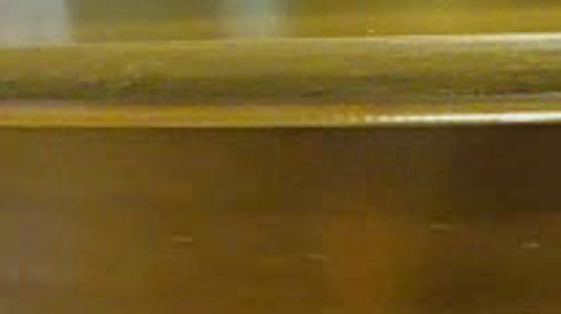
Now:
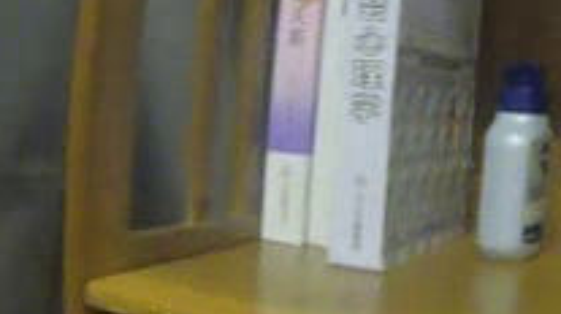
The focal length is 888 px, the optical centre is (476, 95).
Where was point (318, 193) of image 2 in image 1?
out of view
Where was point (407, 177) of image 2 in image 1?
out of view
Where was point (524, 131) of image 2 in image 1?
out of view
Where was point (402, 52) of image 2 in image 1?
out of view
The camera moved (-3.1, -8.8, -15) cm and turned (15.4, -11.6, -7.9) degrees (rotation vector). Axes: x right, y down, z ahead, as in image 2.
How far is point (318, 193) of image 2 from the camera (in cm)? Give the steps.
Same point in image 1: out of view, so can't triangulate
Depth ≈ 52.6 cm
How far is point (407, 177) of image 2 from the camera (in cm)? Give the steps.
Same point in image 1: out of view, so can't triangulate
Depth ≈ 50.5 cm
